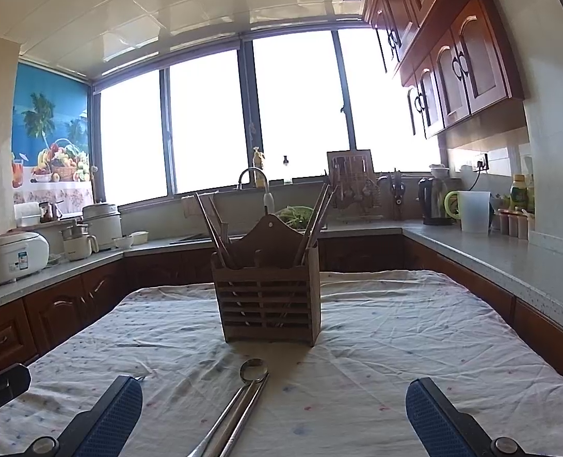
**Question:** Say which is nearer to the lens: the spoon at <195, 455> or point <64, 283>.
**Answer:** Pretty sure it's the spoon at <195, 455>.

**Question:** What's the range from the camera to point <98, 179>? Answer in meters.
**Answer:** About 2.301 meters.

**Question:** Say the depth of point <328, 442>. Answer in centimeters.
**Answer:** Looks like 22.3 centimeters.

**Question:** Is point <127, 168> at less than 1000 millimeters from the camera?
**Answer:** No.

